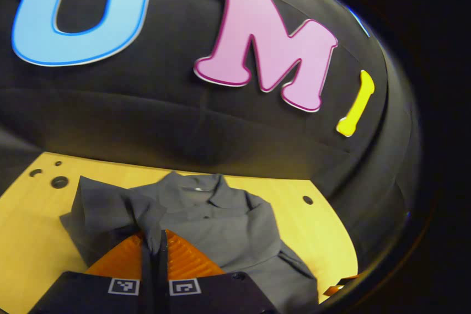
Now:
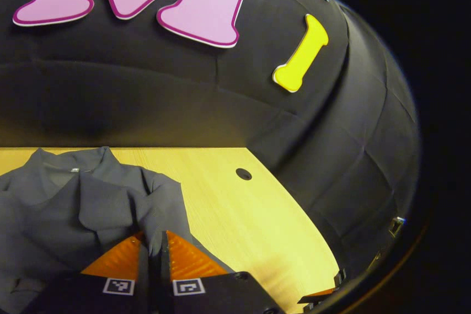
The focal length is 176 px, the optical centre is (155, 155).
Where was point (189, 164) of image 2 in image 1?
[272, 190]
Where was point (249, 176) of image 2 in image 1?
[311, 201]
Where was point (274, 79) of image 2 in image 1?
[337, 129]
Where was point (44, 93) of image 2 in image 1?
[198, 131]
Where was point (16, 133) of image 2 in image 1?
[156, 155]
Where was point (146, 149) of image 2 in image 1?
[242, 177]
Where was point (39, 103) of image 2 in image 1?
[191, 137]
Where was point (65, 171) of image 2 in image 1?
[191, 189]
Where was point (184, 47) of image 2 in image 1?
[290, 113]
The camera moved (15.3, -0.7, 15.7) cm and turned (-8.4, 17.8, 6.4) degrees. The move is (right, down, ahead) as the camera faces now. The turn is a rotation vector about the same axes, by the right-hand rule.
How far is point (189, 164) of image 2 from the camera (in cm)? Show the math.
Match in image 1: (272, 190)
Lens distortion: too large to triangulate
Estimated depth ~ 44.6 cm
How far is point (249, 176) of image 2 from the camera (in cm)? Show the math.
Match in image 1: (311, 201)
Lens distortion: too large to triangulate
Estimated depth ~ 45.4 cm
